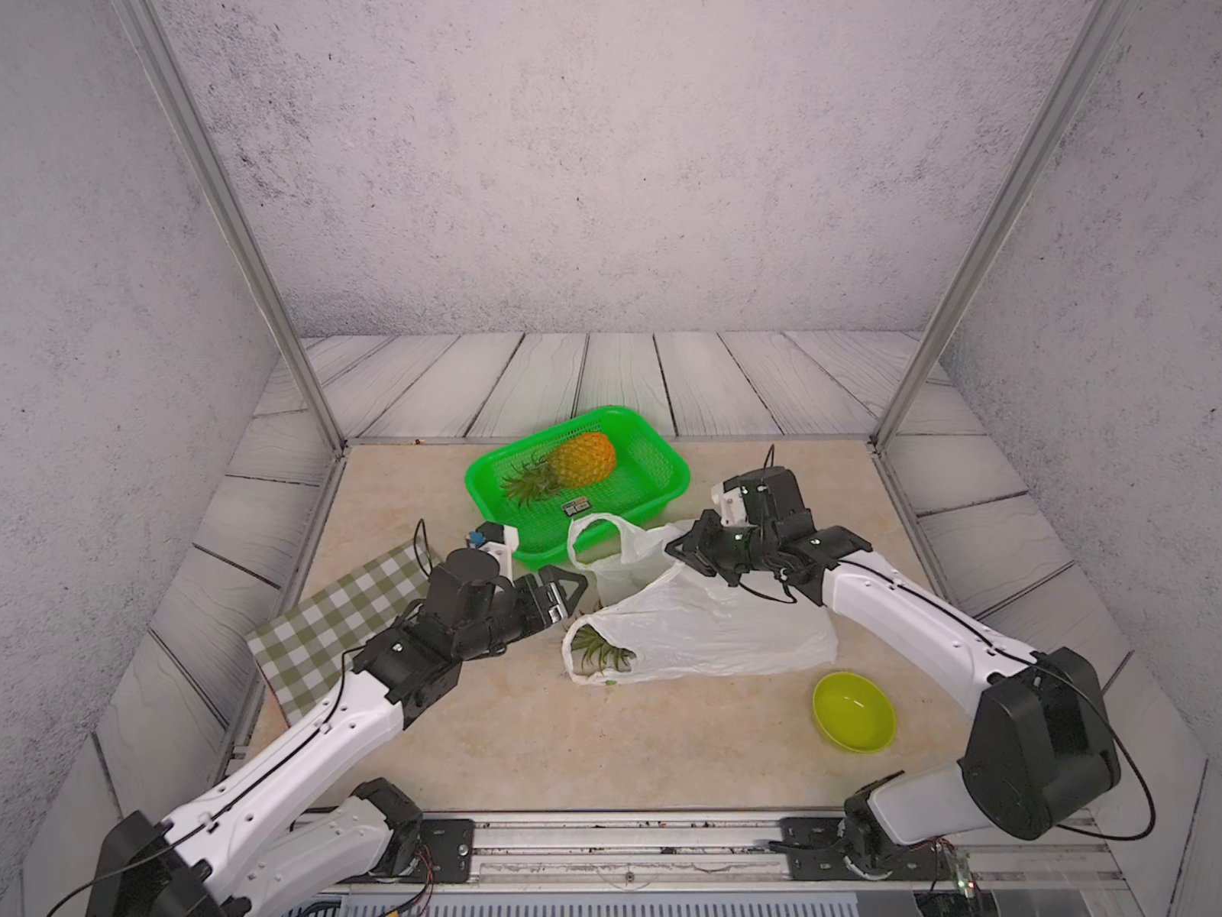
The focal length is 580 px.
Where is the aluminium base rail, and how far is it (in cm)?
(513, 852), 75.9 cm
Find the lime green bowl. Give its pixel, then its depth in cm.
(853, 713), 85.4 cm
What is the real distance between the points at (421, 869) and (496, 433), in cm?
80.0
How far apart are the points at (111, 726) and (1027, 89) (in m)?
1.421
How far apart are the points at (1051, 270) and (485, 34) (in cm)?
84.7
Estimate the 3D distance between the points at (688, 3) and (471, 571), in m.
0.741
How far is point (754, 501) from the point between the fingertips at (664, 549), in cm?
19.8
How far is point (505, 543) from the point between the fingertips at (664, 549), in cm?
25.3
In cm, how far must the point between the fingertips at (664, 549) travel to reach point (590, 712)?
27.1
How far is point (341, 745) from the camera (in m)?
0.483
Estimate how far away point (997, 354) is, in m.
0.929
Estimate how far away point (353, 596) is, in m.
0.979
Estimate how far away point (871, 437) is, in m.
1.263
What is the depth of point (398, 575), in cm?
101.1
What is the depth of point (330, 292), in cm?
101.0
